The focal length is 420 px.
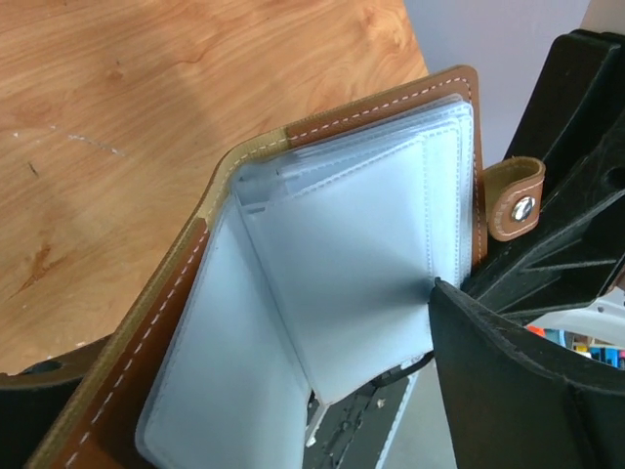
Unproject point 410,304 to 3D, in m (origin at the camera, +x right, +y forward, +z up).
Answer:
(0.034, 0.145, -0.024)

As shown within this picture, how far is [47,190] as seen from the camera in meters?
0.214

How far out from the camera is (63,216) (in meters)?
0.219

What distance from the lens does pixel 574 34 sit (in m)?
0.157

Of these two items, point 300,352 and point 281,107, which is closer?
point 300,352

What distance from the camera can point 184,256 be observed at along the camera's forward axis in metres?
0.088

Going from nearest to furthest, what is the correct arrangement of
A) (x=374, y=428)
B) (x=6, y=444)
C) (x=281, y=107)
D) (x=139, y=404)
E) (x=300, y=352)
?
1. (x=6, y=444)
2. (x=139, y=404)
3. (x=300, y=352)
4. (x=281, y=107)
5. (x=374, y=428)

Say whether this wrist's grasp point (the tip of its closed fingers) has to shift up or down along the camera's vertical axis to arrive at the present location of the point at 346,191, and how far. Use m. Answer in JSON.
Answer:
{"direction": "up", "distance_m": 0.030}

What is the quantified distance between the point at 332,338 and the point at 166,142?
7.12 inches

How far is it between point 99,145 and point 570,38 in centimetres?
23.0

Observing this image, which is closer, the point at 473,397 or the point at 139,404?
the point at 139,404

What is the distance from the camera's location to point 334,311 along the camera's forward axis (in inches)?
5.38

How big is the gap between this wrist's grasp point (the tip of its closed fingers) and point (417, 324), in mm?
36

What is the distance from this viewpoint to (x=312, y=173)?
0.107 meters

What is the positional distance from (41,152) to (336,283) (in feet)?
0.569

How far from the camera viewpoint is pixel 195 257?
0.089m

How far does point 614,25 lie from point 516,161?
0.247 feet

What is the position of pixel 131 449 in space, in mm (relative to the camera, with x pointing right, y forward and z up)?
(-33, 77, -39)

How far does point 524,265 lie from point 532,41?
49.8 centimetres

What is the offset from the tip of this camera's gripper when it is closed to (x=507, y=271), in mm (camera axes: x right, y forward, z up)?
(65, 0, 6)

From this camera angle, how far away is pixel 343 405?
1.229 ft

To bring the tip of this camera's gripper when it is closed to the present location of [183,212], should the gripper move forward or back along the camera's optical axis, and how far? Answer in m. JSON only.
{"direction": "forward", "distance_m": 0.121}

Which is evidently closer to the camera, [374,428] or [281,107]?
[281,107]

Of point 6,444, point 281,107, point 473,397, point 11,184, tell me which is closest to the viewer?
point 6,444

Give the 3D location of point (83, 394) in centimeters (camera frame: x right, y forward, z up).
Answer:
(-3.4, 6.3, -2.4)

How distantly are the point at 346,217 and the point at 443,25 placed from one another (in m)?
0.549

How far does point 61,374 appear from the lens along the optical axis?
0.227ft
